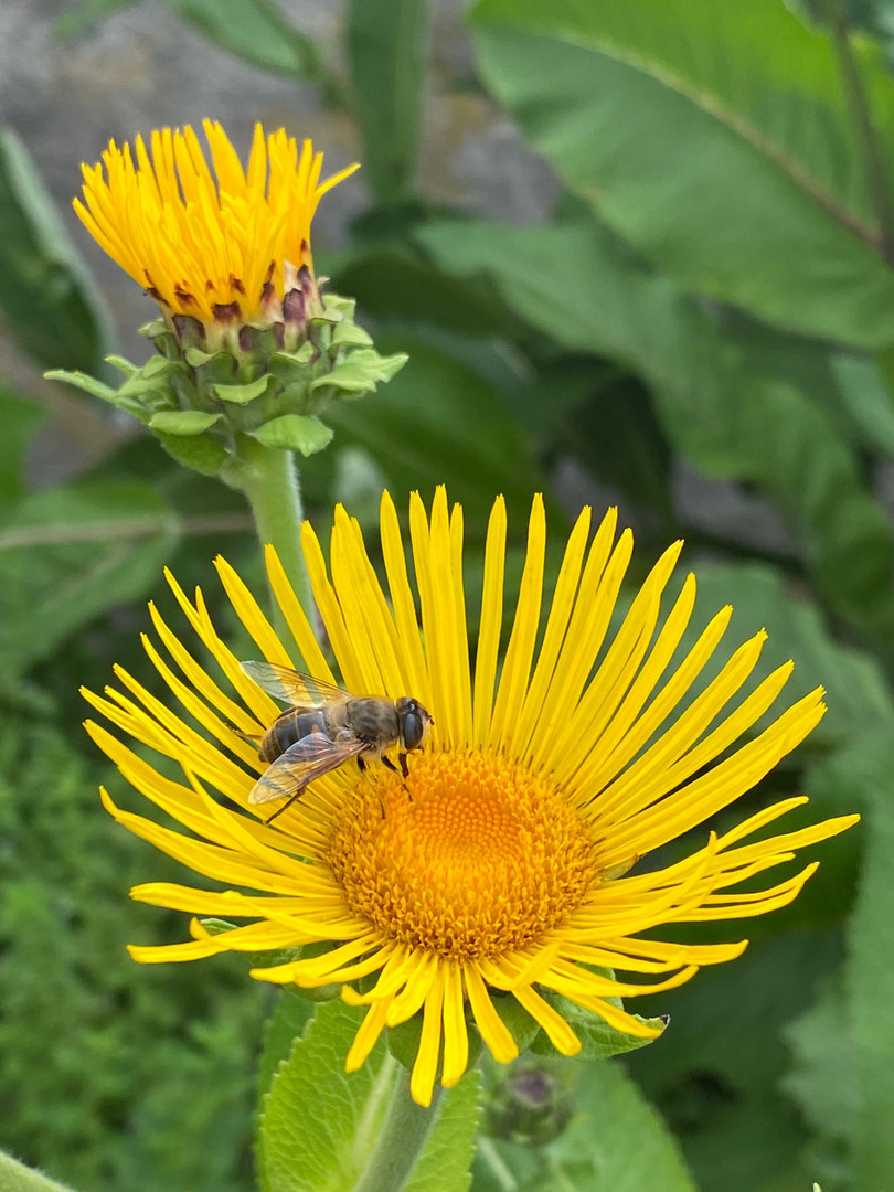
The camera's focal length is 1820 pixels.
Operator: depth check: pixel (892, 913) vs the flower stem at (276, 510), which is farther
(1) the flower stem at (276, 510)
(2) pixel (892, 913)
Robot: (2) pixel (892, 913)
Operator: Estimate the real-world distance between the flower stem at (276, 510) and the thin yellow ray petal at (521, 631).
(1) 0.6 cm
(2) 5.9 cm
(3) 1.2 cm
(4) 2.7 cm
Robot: (4) 2.7 cm
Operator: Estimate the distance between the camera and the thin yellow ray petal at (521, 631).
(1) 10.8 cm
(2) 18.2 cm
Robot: (2) 18.2 cm
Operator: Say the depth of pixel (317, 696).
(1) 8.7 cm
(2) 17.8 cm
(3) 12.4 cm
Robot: (2) 17.8 cm
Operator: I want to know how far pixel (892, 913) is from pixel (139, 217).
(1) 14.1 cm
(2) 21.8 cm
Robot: (1) 14.1 cm
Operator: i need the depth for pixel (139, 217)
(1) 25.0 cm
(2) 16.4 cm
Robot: (2) 16.4 cm
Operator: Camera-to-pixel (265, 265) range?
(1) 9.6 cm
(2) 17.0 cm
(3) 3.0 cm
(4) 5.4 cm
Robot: (2) 17.0 cm
